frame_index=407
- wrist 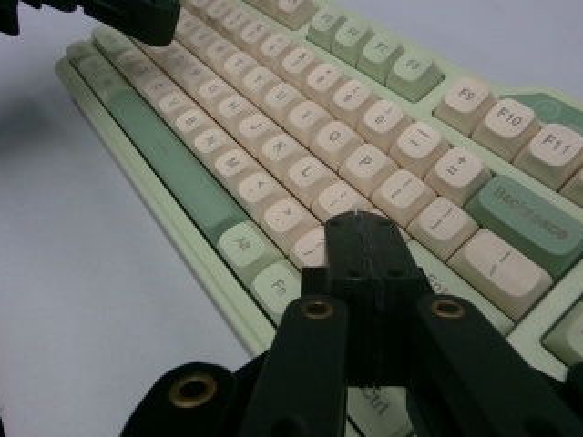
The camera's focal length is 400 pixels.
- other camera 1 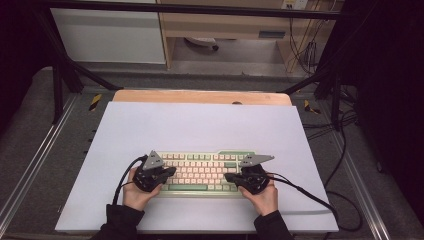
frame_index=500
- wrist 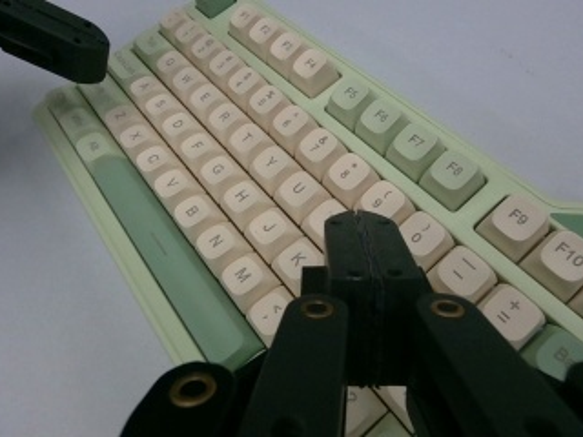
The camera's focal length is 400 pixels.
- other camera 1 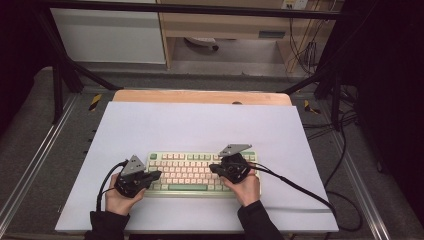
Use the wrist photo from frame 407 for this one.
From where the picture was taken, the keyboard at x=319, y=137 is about seventeen centimetres away.
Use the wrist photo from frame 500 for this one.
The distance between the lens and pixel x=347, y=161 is sixteen centimetres.
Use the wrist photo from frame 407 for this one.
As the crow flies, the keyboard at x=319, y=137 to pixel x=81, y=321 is thirteen centimetres.
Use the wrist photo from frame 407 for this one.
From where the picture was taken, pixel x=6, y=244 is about twenty-two centimetres away.
